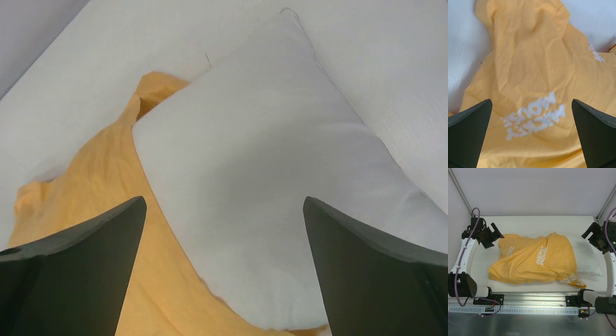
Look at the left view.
The depth of the bare pillow @ (273, 182) is 24.4 cm.
The scene depth at the point at (114, 283) is 11.0 cm.
As far as I can tell, the point at (388, 258) is 7.2 cm from the camera.
The camera sees the point at (201, 35) at a depth of 44.1 cm.
Relative to the camera, the point at (134, 187) sits at a depth of 27.1 cm.
Relative to the camera, the point at (197, 108) sits at a depth of 28.0 cm.
The depth of the point at (65, 306) is 7.8 cm.
